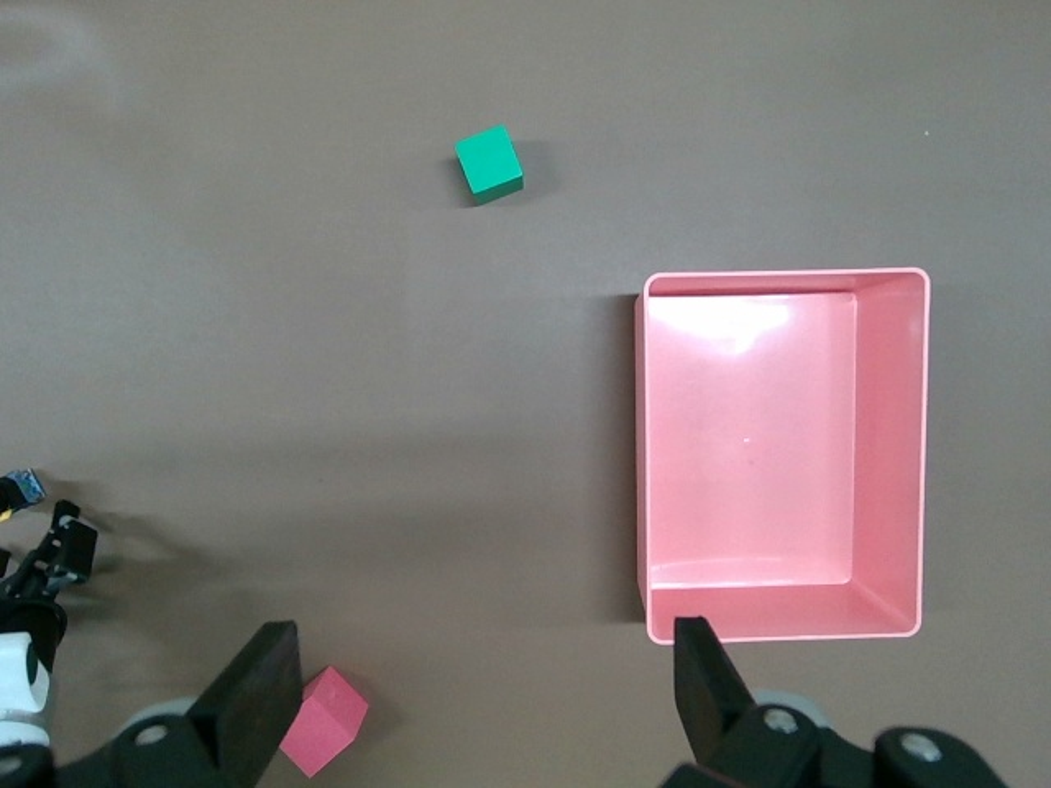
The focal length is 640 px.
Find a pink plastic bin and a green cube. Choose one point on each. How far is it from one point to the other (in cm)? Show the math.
Pink plastic bin: at (782, 381), depth ~ 63.6 cm
Green cube: at (490, 164), depth ~ 57.7 cm
Offset across the image ~ 34.9 cm
Depth offset = 63.6 - 57.7 = 5.9 cm
Straight-line distance = sqrt(offset across the image**2 + depth offset**2) = sqrt(34.9**2 + 5.9**2) = 35.4 cm
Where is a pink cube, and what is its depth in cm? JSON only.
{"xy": [325, 726], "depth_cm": 59.9}
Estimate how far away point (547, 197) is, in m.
0.622
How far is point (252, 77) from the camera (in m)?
0.614
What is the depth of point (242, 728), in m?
0.119
